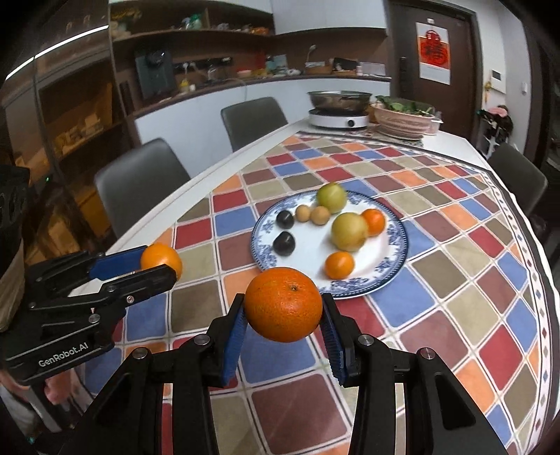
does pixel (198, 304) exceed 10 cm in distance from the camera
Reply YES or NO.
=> YES.
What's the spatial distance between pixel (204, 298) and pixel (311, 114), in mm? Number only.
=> 787
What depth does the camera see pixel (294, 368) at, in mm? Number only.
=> 178
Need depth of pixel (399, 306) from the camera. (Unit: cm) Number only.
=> 20.9
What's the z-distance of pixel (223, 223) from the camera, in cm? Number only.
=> 36.0
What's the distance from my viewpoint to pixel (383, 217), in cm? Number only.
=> 27.5
